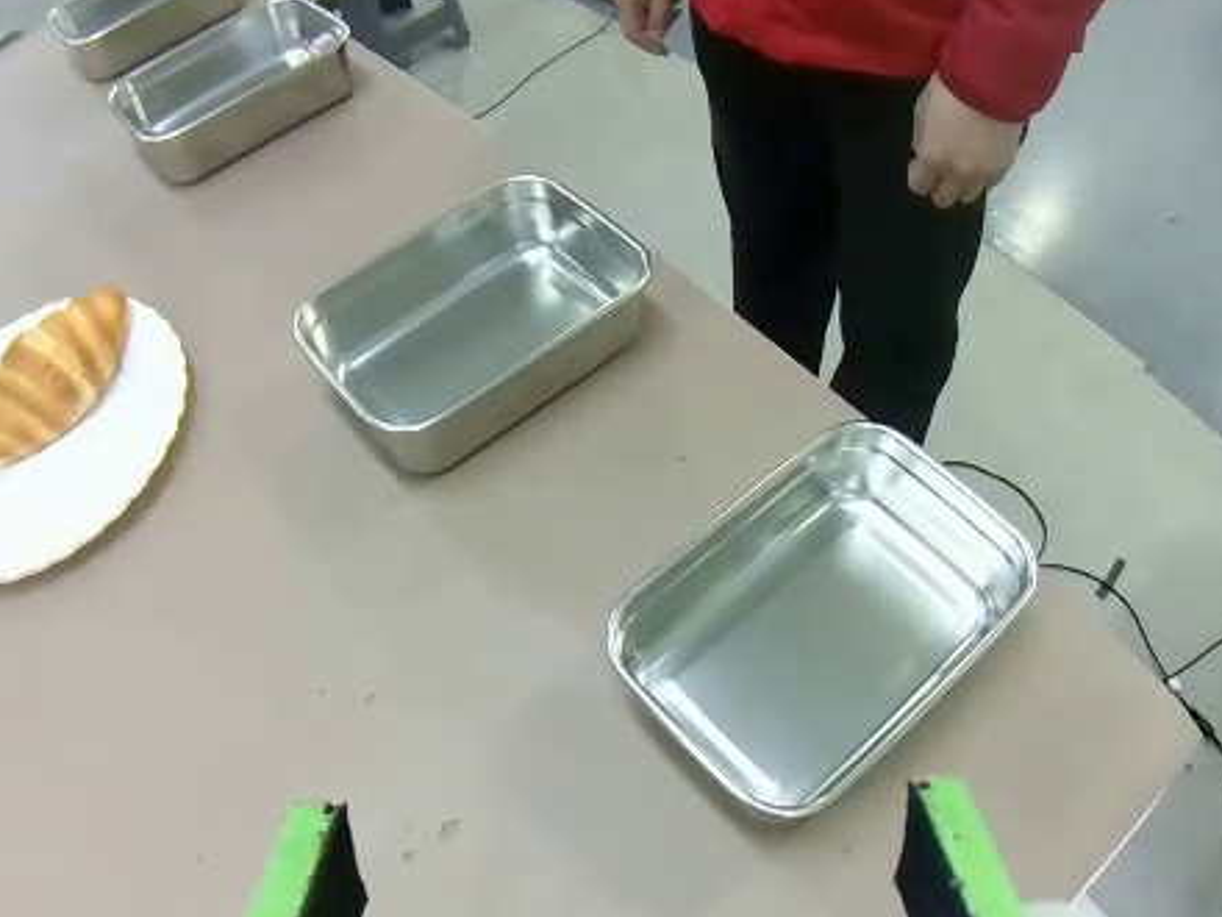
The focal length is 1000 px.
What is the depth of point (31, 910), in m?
0.436
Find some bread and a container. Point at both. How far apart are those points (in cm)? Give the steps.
Bread: pixel (59, 365), depth ≈ 56.3 cm
Container: pixel (467, 326), depth ≈ 59.4 cm
Difference in the image plane ≈ 25.8 cm
Depth difference = 59.4 - 56.3 = 3.1 cm
Total distance = √(difference in the image plane² + depth difference²) = √(25.8² + 3.1²) = 26.0 cm
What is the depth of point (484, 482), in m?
0.543
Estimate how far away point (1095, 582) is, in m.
1.439
